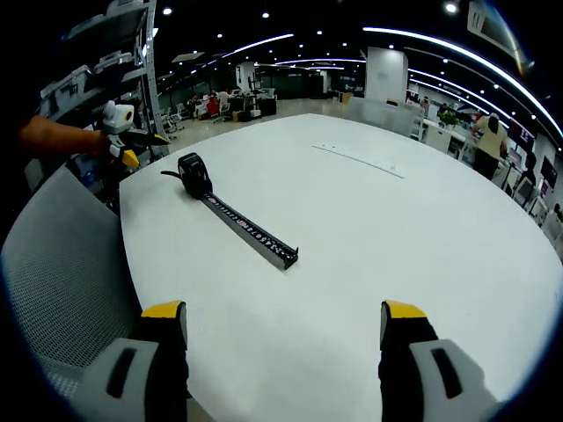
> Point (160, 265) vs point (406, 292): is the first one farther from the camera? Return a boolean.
True
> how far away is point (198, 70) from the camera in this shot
Around 4.54 m
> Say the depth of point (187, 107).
Around 5.01 m
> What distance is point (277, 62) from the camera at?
Around 5.06 m
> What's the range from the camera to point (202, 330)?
Around 0.17 m
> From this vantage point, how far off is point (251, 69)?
Around 5.01 m
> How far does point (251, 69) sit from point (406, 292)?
Around 7.33 m
